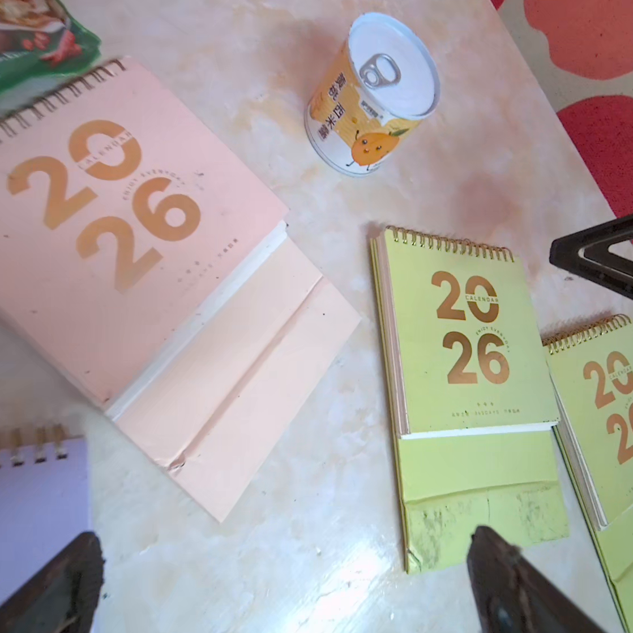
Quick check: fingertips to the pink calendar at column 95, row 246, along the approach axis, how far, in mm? 131 mm.
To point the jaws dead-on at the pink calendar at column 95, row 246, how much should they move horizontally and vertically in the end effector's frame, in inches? Left 3.7 in and up 1.4 in.
